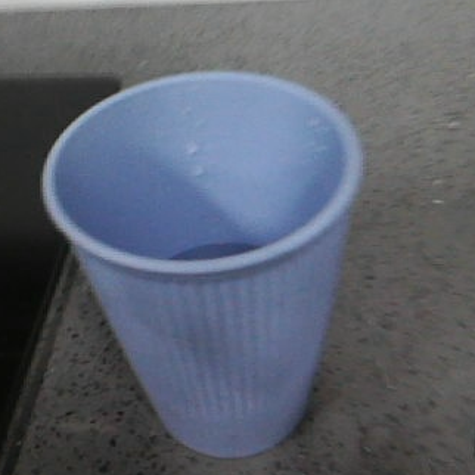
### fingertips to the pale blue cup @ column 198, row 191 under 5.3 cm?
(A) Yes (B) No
B

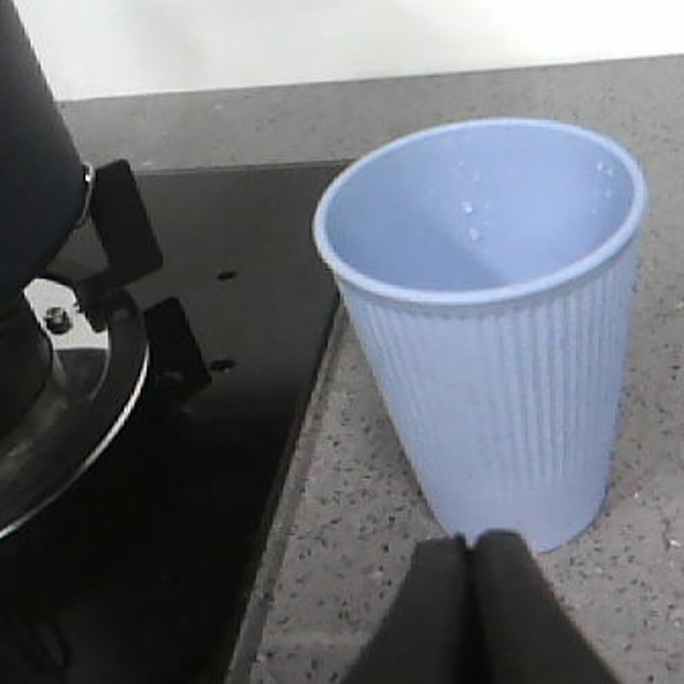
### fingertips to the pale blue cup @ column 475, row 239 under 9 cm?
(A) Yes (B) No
B

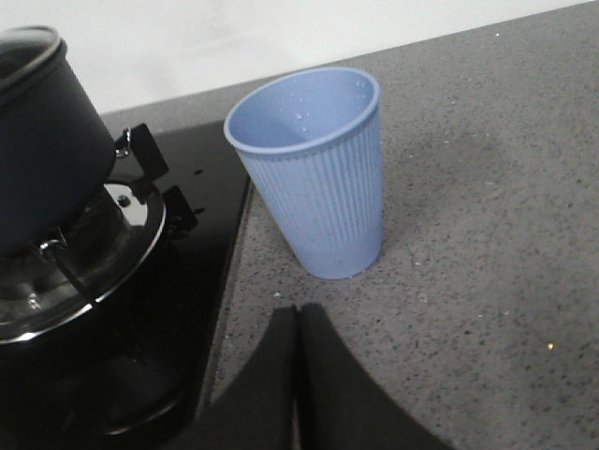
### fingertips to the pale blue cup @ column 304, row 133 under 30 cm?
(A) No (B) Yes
B

